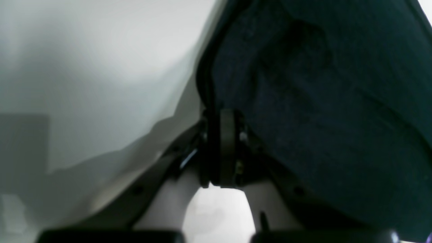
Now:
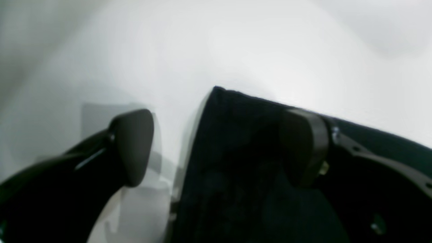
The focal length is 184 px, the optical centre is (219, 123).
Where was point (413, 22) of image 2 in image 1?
out of view
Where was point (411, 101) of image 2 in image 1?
out of view
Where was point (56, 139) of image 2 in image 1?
out of view
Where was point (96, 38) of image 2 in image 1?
out of view
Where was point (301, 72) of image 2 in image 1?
out of view
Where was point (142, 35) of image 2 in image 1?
out of view
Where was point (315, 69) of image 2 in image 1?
out of view
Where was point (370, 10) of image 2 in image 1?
out of view
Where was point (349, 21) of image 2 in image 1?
out of view
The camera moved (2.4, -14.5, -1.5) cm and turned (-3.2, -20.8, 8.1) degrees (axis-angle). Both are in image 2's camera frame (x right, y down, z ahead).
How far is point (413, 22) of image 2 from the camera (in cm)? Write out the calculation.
Same point in image 1: out of view, so can't triangulate
Depth by eye ≈ 11.7 cm
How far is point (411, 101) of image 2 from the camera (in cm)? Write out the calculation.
Same point in image 1: out of view, so can't triangulate
Depth by eye ≈ 12.1 cm
